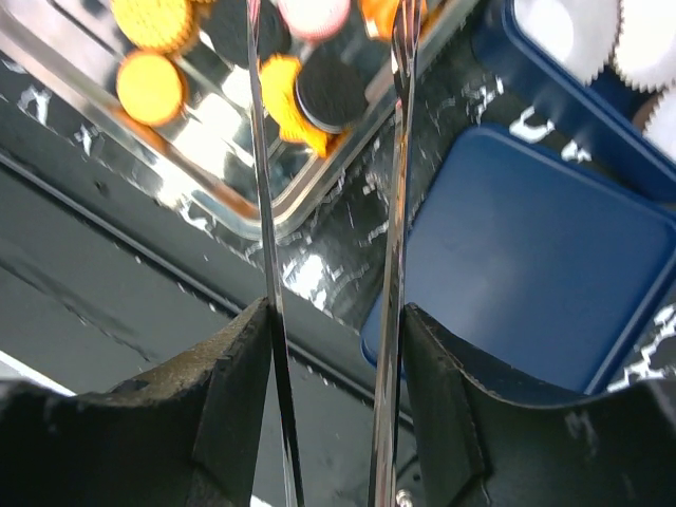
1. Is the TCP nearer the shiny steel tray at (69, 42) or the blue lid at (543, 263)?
the blue lid
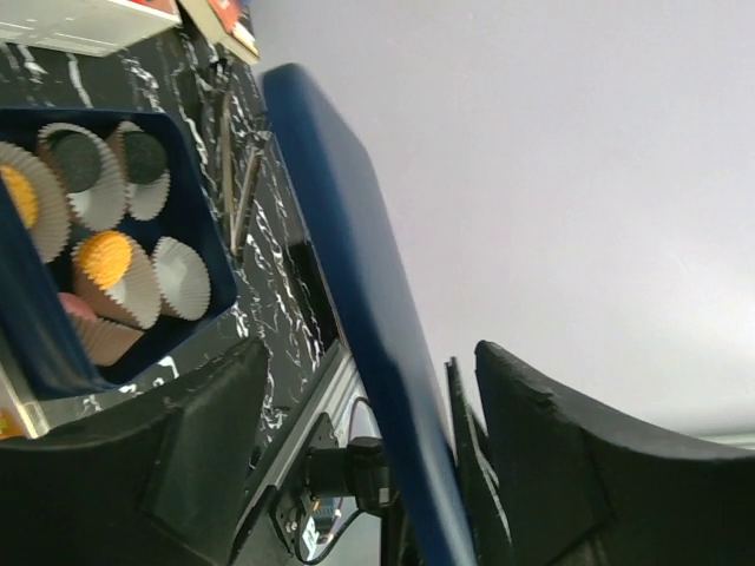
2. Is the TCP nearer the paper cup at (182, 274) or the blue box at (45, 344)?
the blue box
